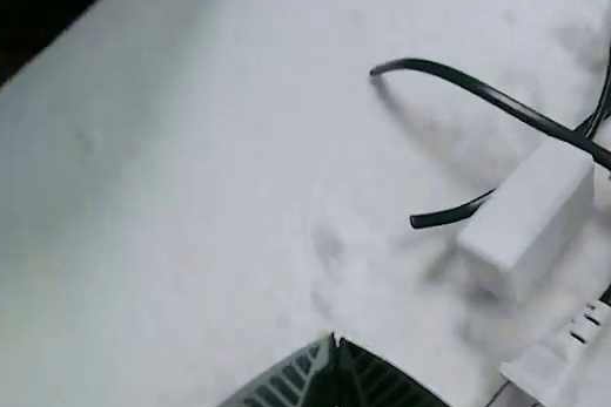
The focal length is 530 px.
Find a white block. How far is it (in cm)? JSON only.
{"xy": [525, 218], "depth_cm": 14.0}
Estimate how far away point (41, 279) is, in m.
0.241
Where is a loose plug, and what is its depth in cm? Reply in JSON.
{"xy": [546, 373], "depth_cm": 15.0}
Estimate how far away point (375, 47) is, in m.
0.204
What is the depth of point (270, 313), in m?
0.193
